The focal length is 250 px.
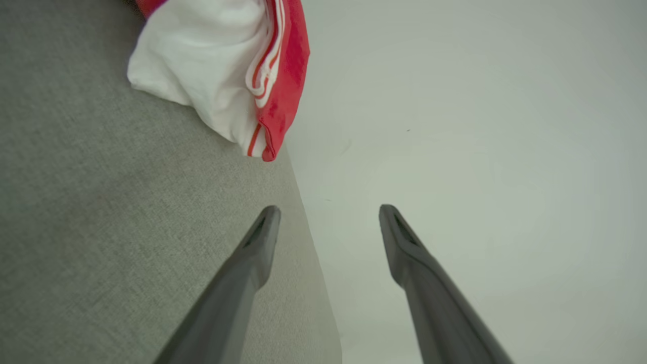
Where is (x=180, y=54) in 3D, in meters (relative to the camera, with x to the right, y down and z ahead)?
(-0.070, -0.059, 0.120)

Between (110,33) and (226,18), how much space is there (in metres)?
0.06

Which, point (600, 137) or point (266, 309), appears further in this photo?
point (600, 137)

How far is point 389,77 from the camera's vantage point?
54.8 centimetres

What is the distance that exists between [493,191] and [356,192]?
36.6 centimetres

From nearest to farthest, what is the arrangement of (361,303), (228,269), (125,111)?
(228,269), (125,111), (361,303)

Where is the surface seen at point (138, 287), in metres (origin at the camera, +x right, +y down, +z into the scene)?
(-0.092, 0.056, 0.120)

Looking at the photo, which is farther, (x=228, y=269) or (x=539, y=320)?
(x=539, y=320)

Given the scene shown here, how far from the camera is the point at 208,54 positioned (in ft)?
0.42

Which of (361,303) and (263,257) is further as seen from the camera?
(361,303)

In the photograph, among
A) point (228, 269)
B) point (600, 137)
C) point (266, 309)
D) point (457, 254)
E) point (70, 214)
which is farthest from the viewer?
point (457, 254)

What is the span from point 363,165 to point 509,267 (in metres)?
0.60

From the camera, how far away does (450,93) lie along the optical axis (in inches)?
21.66

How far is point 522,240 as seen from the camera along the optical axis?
0.72 metres

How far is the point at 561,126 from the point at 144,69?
2.549 ft

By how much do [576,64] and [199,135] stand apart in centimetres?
71.6

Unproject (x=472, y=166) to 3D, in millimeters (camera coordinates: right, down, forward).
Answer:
(381, -23, 629)

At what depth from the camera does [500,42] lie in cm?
48.7

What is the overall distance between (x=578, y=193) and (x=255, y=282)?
88.6 cm

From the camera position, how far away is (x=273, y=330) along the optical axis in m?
0.24

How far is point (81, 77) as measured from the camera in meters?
0.10

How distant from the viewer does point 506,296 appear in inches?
32.88

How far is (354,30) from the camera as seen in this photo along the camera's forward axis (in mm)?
506
